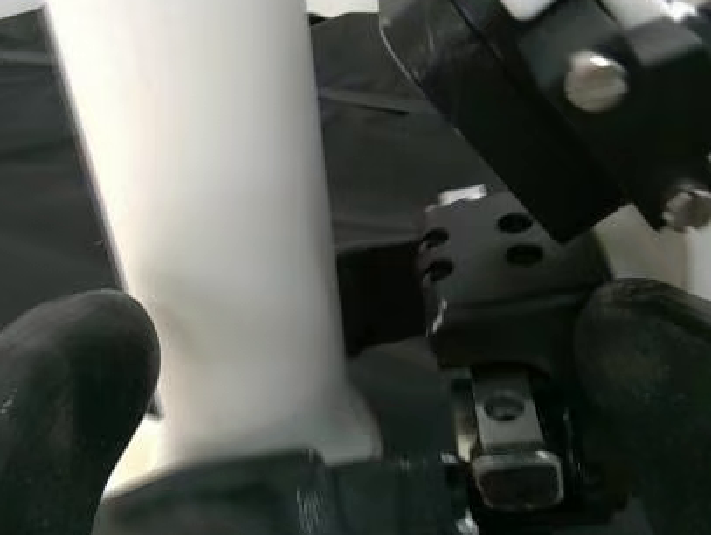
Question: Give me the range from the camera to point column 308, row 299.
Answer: Roughly 0.125 m

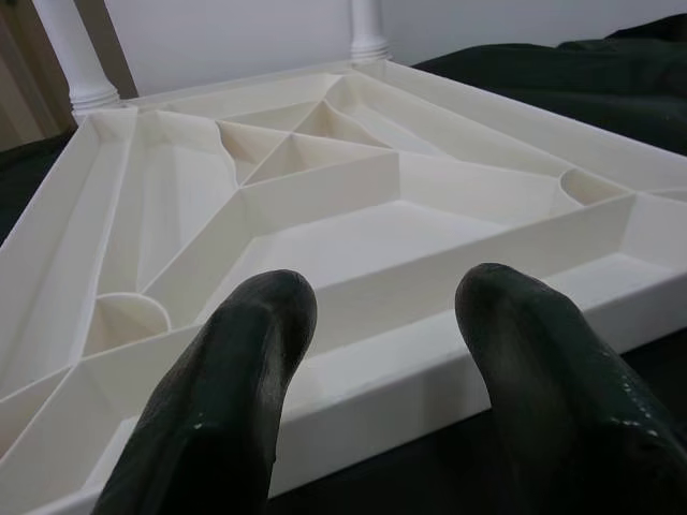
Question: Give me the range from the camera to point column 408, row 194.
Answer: Roughly 0.281 m

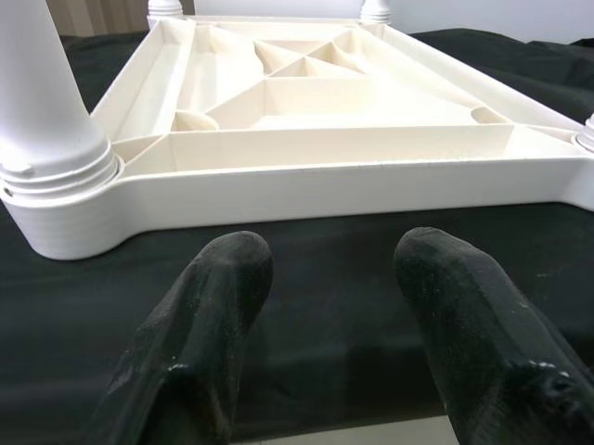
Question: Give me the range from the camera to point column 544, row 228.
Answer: Roughly 0.221 m

